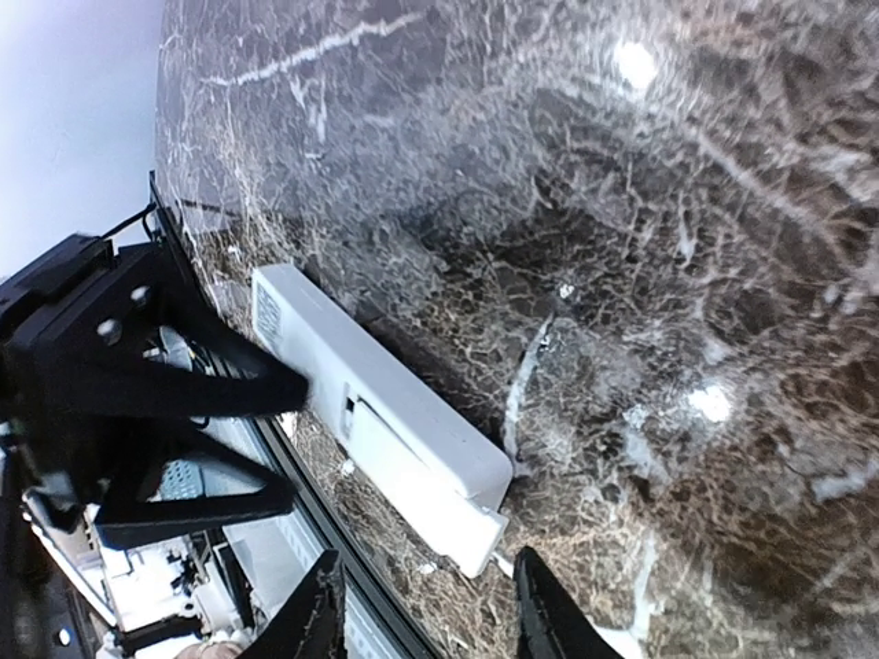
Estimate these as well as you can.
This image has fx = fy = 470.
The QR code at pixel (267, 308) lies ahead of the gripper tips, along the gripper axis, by 12 cm.
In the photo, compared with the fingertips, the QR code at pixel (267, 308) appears higher.
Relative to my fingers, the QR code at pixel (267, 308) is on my left.
